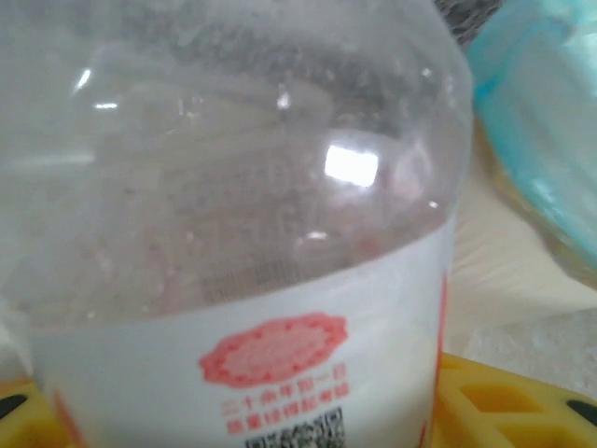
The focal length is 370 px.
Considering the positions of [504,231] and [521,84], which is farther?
[504,231]

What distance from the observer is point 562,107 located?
21.0 cm

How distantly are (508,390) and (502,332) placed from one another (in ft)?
1.683

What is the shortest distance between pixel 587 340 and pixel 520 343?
0.149 meters

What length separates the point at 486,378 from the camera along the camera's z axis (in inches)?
2.82

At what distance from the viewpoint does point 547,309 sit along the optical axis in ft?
1.010

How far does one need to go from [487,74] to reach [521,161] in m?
0.066

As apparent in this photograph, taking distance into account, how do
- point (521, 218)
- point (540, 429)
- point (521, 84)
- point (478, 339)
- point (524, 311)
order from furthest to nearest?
point (478, 339)
point (524, 311)
point (521, 218)
point (521, 84)
point (540, 429)

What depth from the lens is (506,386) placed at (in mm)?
70

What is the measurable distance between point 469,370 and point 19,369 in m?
0.342

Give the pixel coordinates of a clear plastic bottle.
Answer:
(242,187)

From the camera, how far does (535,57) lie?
8.54 inches

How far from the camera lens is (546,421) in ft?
0.191

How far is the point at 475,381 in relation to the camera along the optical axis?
71 millimetres

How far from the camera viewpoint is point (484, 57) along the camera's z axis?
0.256 metres

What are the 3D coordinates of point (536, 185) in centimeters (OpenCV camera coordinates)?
(15.8, -2.7, 23.5)

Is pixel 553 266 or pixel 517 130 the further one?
pixel 553 266

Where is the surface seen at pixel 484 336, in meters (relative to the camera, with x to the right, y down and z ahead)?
(0.257, 0.146, 0.487)
